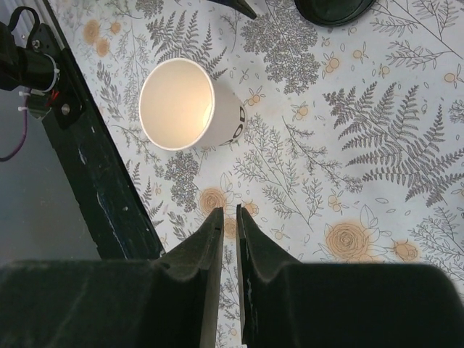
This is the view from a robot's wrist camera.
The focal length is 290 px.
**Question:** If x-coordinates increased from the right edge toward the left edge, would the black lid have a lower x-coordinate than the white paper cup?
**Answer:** yes

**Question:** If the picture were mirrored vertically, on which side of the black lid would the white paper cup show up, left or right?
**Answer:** left

